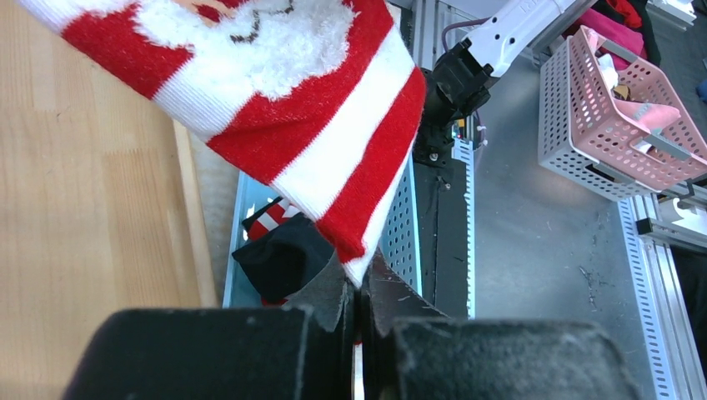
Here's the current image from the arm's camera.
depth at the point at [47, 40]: 44 cm
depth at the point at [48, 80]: 43 cm
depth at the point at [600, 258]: 64 cm
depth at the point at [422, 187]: 56 cm
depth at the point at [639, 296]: 64 cm
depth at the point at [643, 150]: 57 cm
